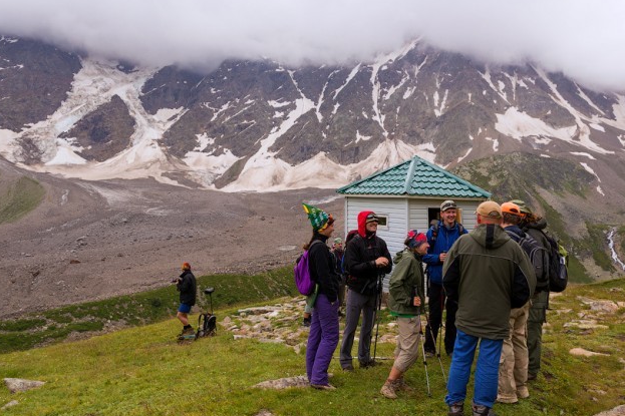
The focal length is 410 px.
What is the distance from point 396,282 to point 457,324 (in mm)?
1378

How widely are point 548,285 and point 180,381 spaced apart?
878cm

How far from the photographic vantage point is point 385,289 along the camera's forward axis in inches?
791

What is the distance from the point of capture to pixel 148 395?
9.75 m

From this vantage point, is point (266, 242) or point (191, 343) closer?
point (191, 343)

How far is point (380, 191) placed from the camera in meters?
19.3

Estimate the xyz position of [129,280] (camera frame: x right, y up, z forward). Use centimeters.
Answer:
(-1706, -675, 3901)

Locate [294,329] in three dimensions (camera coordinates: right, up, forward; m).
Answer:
(-0.71, -4.85, 16.70)

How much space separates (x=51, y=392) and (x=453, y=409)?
10469 mm

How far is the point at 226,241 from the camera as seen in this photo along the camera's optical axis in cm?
6076

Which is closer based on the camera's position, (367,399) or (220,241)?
(367,399)

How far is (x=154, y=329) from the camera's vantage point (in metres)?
20.9

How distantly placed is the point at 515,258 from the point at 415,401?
3.19m

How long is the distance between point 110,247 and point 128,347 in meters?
41.0

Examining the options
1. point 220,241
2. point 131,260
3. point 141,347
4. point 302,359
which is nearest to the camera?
point 302,359

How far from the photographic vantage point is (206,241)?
59.5 metres

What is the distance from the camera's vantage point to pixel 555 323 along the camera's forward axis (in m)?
15.1

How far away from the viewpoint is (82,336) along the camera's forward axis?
27.2 m

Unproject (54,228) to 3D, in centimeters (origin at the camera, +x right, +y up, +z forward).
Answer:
(-4065, -317, 6560)

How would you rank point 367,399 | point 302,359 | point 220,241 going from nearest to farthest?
point 367,399 < point 302,359 < point 220,241

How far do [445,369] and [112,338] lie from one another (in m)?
17.0

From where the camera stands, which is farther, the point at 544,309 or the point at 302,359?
the point at 302,359

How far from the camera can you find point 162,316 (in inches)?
1267
